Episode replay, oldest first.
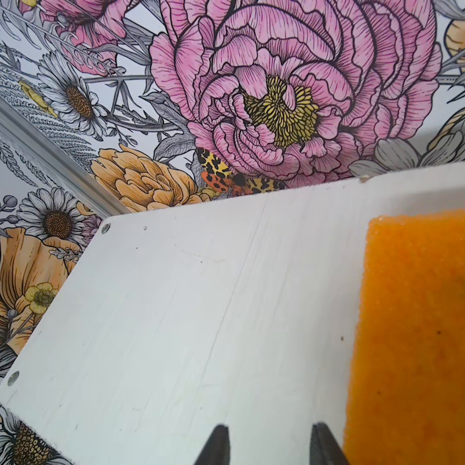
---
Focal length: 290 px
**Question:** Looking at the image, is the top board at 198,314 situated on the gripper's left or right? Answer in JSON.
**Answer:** {"estimate": "left"}

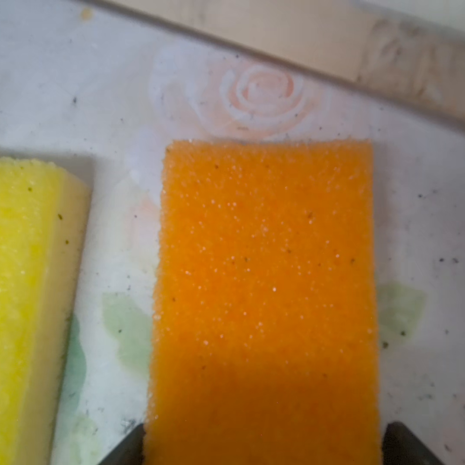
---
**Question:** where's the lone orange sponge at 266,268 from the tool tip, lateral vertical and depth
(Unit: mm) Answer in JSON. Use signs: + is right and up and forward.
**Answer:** {"right_mm": 1, "up_mm": 49, "forward_mm": 17}

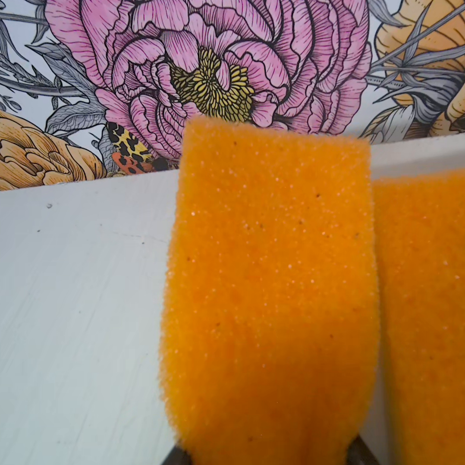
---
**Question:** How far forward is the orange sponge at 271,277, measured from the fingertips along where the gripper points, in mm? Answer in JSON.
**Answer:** {"estimate_mm": 15}

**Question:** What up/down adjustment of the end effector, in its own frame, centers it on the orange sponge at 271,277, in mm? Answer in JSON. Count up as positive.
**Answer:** {"up_mm": 47}

